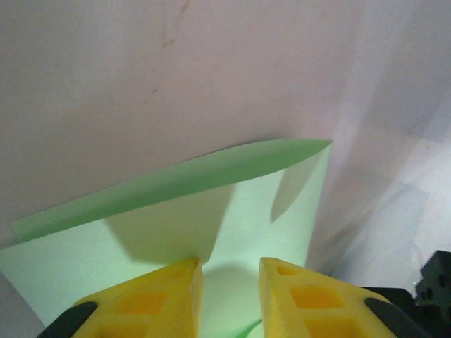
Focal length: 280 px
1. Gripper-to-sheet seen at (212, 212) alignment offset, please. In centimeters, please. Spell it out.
one centimetre left; two centimetres up
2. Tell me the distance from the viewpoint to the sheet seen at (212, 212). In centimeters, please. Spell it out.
nine centimetres
